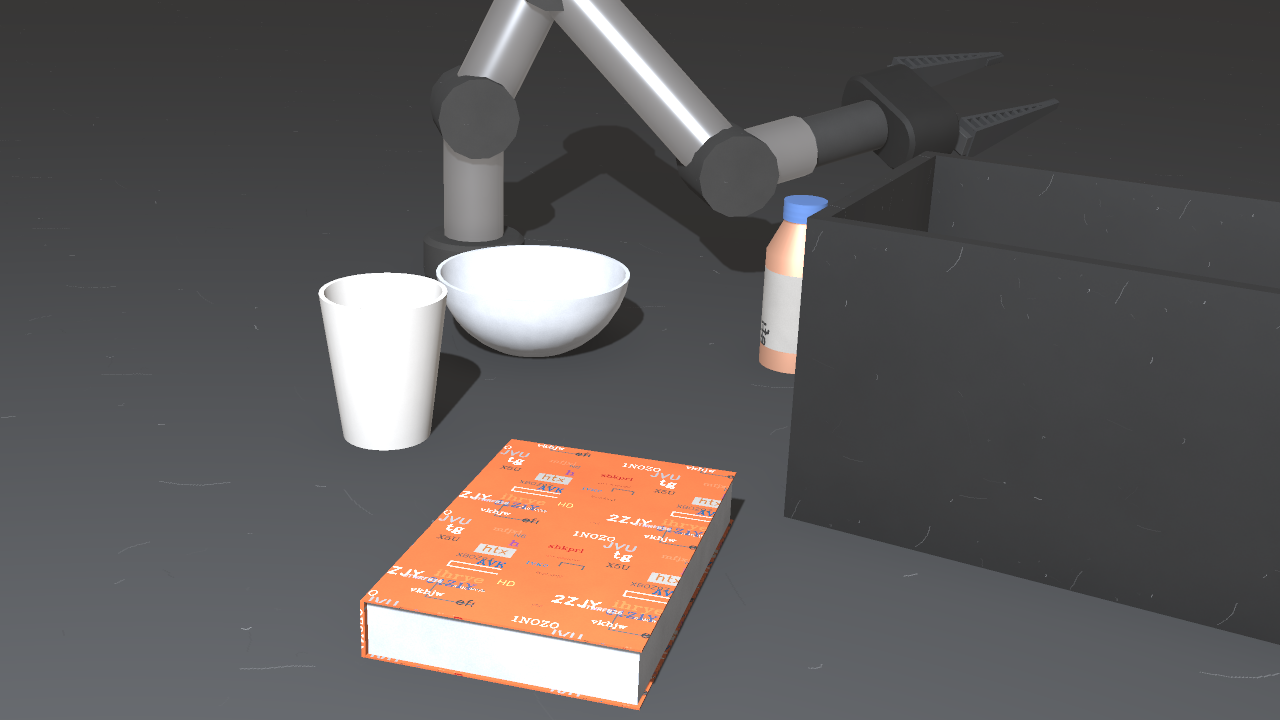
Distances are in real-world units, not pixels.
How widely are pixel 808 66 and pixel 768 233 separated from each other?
40.78 inches

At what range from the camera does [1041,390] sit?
0.709 meters

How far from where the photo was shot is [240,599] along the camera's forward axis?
0.695 metres

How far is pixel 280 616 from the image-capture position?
68.2 centimetres

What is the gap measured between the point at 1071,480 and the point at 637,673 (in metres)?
0.247

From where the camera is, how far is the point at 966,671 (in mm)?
659

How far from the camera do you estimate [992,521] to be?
0.742m

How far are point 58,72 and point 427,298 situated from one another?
4.517ft

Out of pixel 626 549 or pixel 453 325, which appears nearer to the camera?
pixel 626 549

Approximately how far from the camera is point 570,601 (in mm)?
646

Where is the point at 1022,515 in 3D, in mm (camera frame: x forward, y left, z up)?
(733, -194, -79)

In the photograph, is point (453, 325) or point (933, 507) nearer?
point (933, 507)

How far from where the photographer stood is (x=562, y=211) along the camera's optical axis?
1.406 m

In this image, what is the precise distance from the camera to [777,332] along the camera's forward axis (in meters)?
1.005

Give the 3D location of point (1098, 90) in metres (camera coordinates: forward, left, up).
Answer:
(2.201, -0.696, 0.409)

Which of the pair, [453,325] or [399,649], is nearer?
[399,649]

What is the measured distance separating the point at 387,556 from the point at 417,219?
66.5 centimetres
